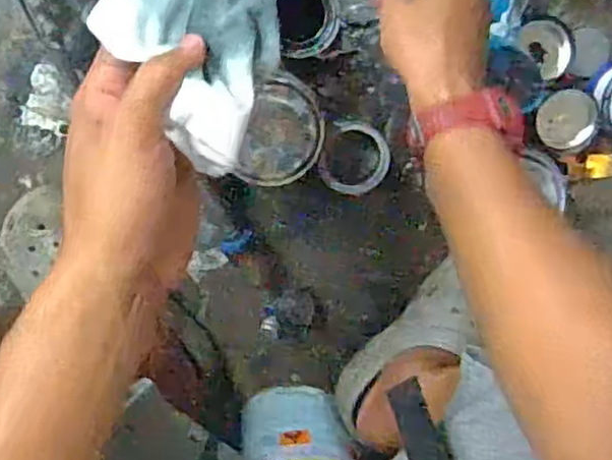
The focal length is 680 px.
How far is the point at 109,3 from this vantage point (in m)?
0.335

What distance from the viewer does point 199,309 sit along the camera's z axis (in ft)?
2.557

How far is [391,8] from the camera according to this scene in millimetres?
474

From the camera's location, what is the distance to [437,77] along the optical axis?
1.477 feet

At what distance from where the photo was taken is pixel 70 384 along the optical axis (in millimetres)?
310

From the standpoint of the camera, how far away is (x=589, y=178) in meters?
0.789

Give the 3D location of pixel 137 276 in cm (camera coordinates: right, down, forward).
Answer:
(-7.8, 2.0, 31.9)

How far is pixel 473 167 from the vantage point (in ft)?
1.407

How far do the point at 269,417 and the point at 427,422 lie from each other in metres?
0.322

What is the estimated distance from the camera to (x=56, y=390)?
0.308m

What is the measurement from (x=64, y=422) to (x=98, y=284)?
0.208 feet

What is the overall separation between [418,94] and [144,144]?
0.731ft

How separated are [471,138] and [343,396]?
0.417 m

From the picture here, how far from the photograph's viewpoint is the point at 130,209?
0.994 ft

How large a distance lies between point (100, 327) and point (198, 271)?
45.8cm

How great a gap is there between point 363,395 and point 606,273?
399mm

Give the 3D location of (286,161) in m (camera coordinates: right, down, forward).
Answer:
(-0.018, -0.065, 0.621)

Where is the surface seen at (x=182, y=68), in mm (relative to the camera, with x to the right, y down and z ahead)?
(-59, -77, 316)
